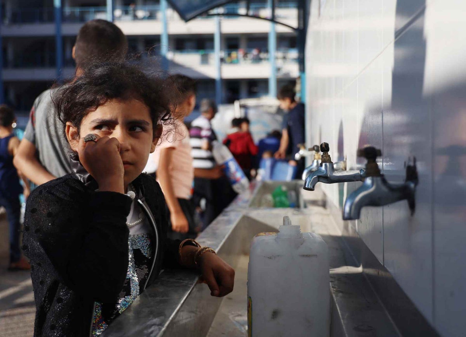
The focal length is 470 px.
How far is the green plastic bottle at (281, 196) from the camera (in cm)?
363.9
